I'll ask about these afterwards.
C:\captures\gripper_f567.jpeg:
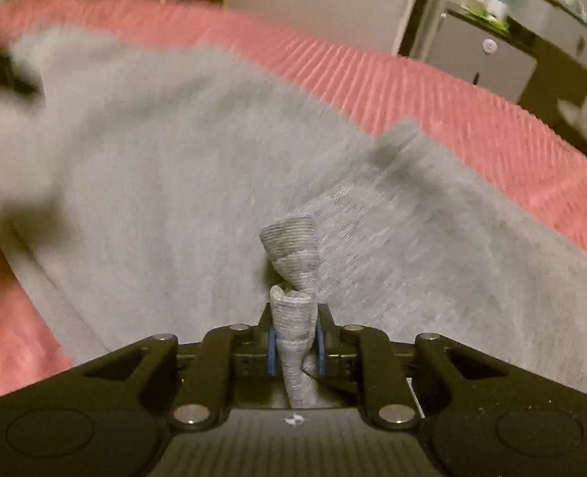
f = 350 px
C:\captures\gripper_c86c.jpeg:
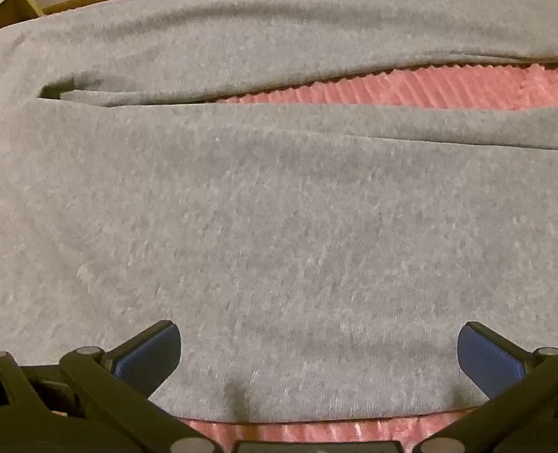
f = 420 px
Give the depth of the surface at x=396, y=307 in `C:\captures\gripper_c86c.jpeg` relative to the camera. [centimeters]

around 23 cm

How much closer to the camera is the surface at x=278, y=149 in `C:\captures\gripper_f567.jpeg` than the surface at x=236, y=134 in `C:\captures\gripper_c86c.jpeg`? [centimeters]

7 cm

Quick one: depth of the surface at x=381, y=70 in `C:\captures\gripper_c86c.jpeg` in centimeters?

around 37 cm

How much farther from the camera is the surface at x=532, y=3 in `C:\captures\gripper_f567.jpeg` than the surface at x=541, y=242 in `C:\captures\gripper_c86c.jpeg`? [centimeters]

58 cm

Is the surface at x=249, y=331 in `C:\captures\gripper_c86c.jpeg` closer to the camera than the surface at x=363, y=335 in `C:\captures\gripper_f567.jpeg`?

no

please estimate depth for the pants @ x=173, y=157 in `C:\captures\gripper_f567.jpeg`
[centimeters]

around 22 cm

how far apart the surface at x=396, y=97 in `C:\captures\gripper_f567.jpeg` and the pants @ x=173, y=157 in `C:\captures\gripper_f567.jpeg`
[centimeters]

around 25 cm

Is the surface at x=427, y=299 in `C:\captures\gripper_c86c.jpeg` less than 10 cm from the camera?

no

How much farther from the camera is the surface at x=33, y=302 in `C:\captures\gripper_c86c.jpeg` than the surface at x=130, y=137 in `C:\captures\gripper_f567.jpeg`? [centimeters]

4 cm

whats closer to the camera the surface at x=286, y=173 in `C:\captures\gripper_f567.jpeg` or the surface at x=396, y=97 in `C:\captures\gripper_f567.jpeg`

the surface at x=286, y=173 in `C:\captures\gripper_f567.jpeg`

